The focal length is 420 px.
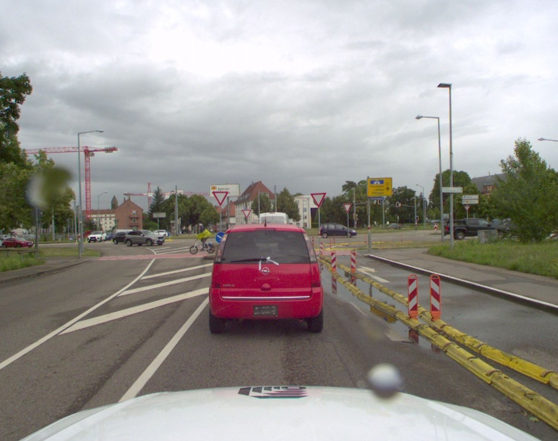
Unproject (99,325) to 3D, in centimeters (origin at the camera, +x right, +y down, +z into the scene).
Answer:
(-298, 170, 673)

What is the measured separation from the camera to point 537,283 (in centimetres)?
987

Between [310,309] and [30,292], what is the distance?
938 cm

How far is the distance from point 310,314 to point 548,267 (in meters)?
8.13

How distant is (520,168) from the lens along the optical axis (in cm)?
2464

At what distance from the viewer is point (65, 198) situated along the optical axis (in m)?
35.3

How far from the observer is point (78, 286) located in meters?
12.2

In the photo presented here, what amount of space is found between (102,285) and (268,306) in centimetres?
842

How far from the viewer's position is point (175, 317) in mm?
7089

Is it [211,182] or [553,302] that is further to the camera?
[211,182]

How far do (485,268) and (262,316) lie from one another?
996cm

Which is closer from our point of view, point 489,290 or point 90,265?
point 489,290

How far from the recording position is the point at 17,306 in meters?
9.06

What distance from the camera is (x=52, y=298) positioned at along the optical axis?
33.1ft

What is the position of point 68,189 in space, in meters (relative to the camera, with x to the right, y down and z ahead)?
(-18.12, -2.62, 35.09)

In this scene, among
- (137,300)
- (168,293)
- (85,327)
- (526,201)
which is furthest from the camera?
(526,201)

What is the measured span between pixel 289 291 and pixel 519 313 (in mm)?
4369

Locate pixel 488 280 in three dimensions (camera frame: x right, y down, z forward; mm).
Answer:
(5311, 1516, 10745)

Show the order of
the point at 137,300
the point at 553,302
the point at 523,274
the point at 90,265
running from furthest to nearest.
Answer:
the point at 90,265
the point at 523,274
the point at 137,300
the point at 553,302

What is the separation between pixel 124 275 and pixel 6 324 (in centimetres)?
780

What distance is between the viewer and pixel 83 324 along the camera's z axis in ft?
22.3

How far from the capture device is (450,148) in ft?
66.8

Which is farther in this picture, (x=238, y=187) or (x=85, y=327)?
(x=238, y=187)
